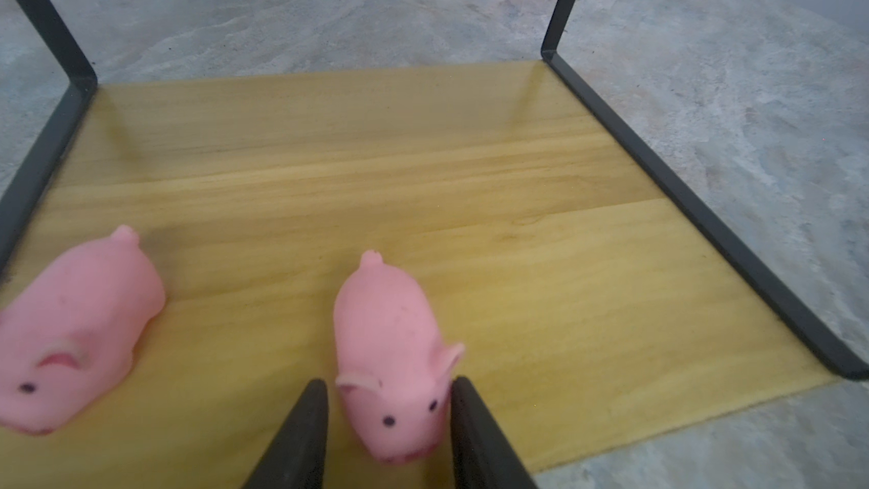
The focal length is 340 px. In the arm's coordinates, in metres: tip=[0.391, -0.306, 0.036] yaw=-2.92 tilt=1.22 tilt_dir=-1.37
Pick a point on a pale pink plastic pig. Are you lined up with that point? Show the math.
Pale pink plastic pig: at (53, 355)
Spot straight below the gripper: (386, 397)
Error right in the picture ≈ -0.081 m
Error up in the picture ≈ 0.004 m
Picture right, in the arm's axes = (cos(yaw), sin(yaw)) = (cos(-2.92), sin(-2.92)) = (-0.976, -0.220)
Picture up, in the arm's axes = (-sin(yaw), cos(yaw)) = (0.220, -0.976)
Move = error right · picture right + error up · picture up = -0.081 · (-0.976, -0.220) + 0.004 · (0.220, -0.976) = (0.080, 0.014) m
Target = tip + move = (0.391, -0.306) + (0.080, 0.014) = (0.471, -0.292) m
Distance to move = √(0.080² + 0.014²) = 0.081 m
Lined up (within 0.02 m)? 0.081 ≥ 0.02, so no
